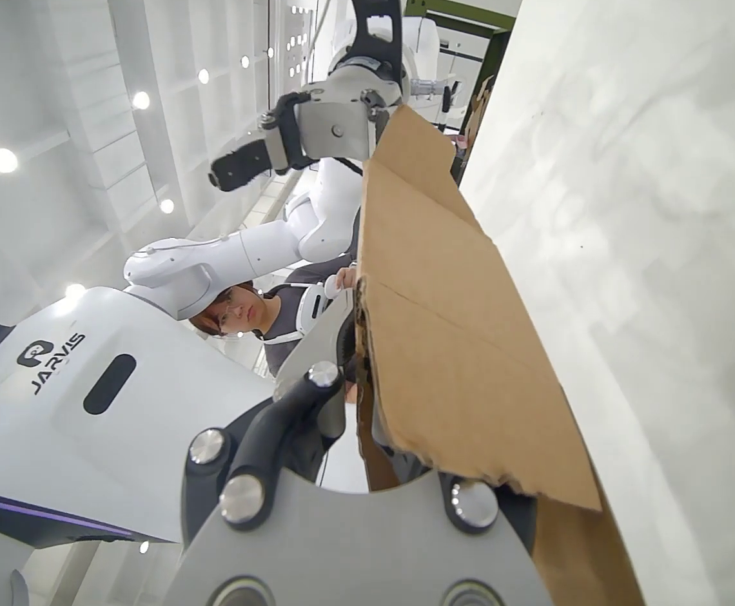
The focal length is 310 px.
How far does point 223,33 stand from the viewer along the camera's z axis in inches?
195.81

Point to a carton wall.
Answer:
(445, 347)

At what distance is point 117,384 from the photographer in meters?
0.329

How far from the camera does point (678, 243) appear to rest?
0.582 feet

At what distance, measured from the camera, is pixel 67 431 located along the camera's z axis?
28.4 centimetres

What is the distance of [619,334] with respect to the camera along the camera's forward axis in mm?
218

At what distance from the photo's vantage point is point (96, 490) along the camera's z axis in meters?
0.291

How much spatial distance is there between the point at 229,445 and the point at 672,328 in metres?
0.247

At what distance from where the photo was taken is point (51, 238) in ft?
11.832

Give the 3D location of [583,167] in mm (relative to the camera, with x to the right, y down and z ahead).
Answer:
(205, -129, 272)

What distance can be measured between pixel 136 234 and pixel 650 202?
593.1 centimetres

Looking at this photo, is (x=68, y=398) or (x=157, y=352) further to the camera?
(x=157, y=352)

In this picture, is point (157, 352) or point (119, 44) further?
point (119, 44)

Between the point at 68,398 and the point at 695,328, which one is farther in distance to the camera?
the point at 68,398

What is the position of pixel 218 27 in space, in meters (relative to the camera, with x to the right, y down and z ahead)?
(-2.638, -4.846, 4.846)

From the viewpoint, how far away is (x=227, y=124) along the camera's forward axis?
5.822 metres

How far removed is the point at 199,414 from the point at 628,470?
1.368 feet

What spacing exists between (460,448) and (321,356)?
0.155 ft
